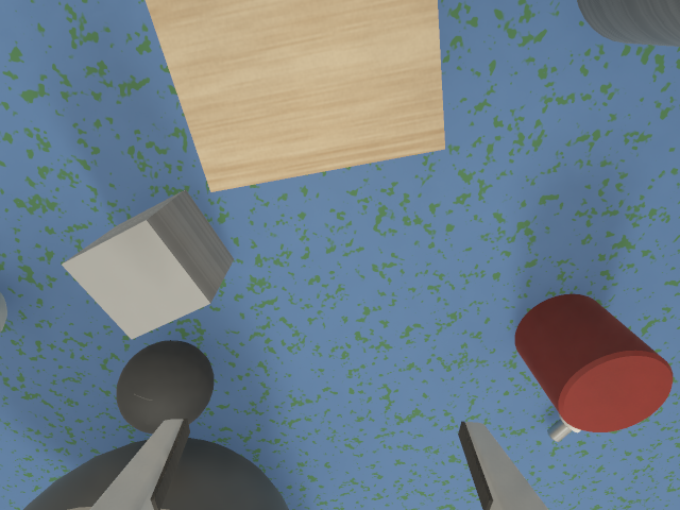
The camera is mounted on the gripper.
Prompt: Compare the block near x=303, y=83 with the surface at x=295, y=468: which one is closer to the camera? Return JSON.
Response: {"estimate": "block near x=303, y=83"}

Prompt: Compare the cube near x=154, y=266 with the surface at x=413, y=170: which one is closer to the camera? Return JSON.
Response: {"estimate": "cube near x=154, y=266"}

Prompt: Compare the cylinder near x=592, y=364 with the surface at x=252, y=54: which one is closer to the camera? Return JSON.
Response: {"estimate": "surface at x=252, y=54"}

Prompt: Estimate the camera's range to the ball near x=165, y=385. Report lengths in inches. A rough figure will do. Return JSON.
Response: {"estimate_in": 6}

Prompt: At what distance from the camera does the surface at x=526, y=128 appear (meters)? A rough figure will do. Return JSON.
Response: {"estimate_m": 0.15}

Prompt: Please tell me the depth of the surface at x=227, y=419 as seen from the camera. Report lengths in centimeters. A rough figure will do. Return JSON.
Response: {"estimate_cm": 22}

